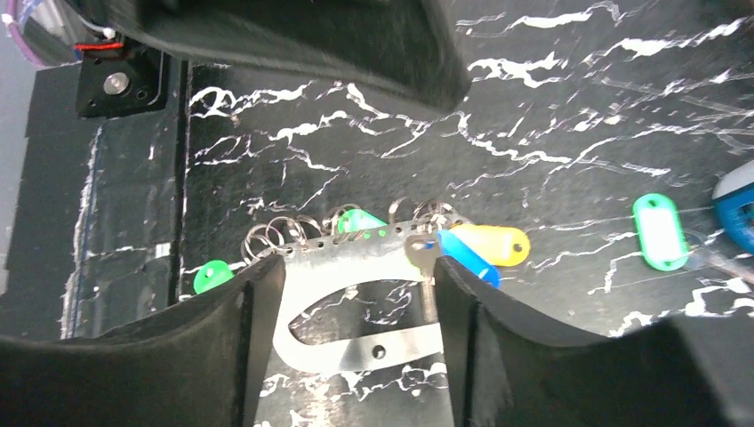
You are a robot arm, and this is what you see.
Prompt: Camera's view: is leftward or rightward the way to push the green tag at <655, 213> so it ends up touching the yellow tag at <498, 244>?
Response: Leftward

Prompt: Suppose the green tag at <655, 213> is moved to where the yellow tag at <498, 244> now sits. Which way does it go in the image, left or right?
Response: Left

